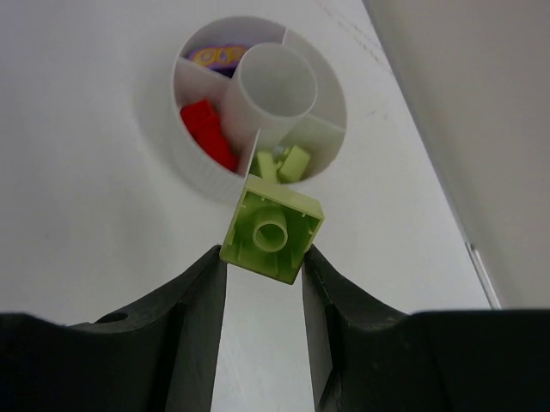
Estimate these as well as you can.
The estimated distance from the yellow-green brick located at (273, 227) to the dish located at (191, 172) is 16.5cm.
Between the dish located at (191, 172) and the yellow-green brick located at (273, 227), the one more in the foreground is the yellow-green brick.
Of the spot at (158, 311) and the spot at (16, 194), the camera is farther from the spot at (16, 194).
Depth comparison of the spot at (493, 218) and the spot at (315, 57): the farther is the spot at (493, 218).
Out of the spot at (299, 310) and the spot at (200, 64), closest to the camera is the spot at (200, 64).
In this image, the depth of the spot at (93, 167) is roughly 29.7cm.
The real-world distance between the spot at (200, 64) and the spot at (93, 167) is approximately 13.2cm.
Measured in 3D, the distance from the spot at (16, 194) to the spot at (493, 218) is 52.4cm.
